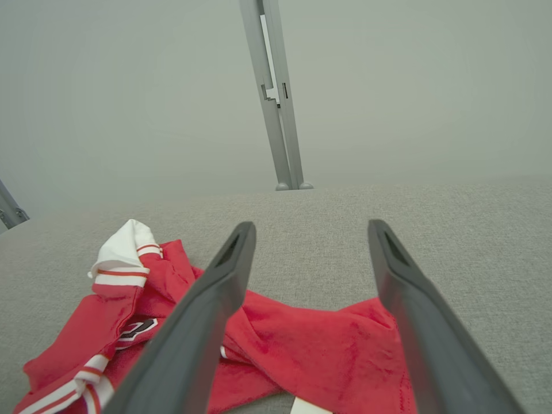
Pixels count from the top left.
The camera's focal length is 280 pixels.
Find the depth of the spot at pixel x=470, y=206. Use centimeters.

34.9 centimeters

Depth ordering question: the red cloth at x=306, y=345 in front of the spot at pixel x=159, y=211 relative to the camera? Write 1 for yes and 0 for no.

1

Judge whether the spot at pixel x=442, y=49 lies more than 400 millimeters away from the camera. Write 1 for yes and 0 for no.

1

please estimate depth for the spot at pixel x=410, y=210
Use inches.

14.4 inches

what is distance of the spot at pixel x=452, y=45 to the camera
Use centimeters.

54.9 centimeters

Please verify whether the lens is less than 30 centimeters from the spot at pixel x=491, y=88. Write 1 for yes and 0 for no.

0

